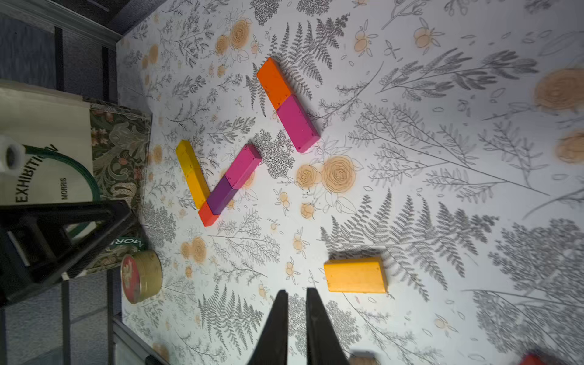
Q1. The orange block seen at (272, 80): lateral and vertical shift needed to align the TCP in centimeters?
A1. 3 centimetres left; 8 centimetres up

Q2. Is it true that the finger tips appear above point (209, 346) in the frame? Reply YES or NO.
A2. YES

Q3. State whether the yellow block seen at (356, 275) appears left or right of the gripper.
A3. right

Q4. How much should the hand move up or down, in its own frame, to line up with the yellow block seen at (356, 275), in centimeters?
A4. 9 centimetres down

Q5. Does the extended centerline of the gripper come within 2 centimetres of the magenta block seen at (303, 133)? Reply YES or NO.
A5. NO

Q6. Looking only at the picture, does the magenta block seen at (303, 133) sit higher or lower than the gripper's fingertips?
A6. higher

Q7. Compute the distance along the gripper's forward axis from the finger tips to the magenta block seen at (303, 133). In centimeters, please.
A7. 18 centimetres

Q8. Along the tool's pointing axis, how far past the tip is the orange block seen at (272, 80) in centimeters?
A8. 23 centimetres

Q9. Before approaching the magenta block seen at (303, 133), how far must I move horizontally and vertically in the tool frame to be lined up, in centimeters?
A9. 1 centimetre right; 3 centimetres up

